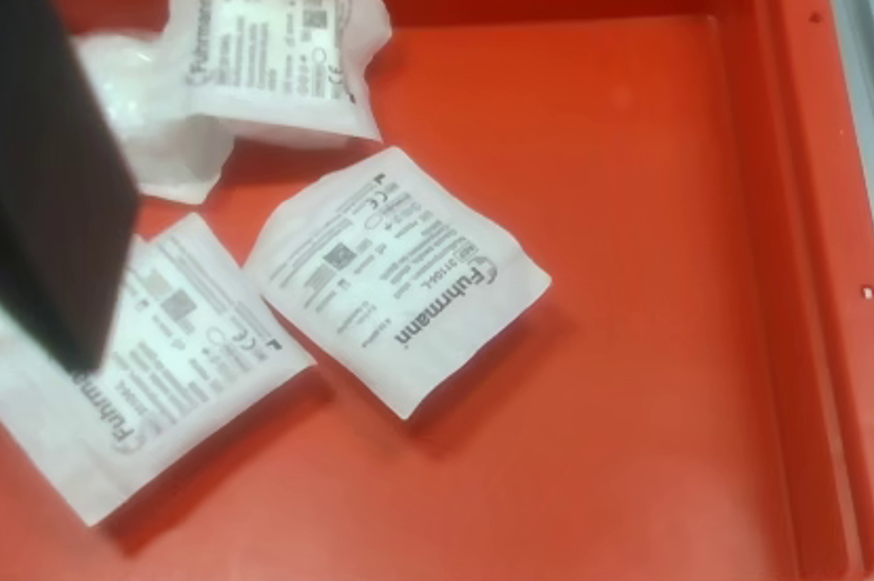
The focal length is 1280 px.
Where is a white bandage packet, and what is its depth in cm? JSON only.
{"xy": [375, 264], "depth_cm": 41.8}
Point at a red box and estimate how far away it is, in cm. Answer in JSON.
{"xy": [658, 516], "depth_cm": 41.1}
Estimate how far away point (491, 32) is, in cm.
50.4
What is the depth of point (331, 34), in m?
0.46
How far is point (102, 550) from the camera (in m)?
0.40
